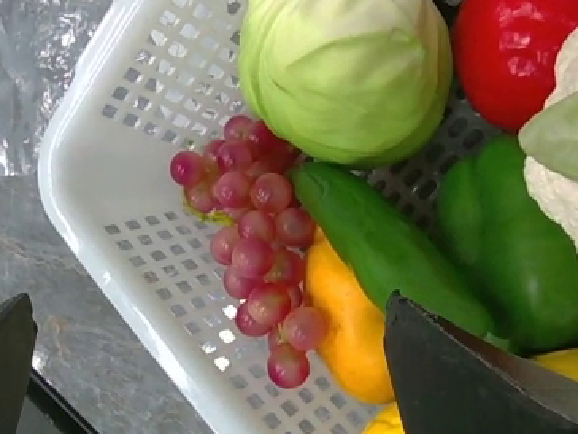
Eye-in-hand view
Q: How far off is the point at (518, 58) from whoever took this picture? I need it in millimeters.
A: ~238 mm
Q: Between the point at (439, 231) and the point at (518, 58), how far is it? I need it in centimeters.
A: ~7.2 cm
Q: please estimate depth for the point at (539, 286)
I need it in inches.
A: ~8.6 in
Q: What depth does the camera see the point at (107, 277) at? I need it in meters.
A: ~0.268 m
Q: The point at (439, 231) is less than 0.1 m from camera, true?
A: Nope
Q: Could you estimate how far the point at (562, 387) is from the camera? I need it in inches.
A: ~3.8 in
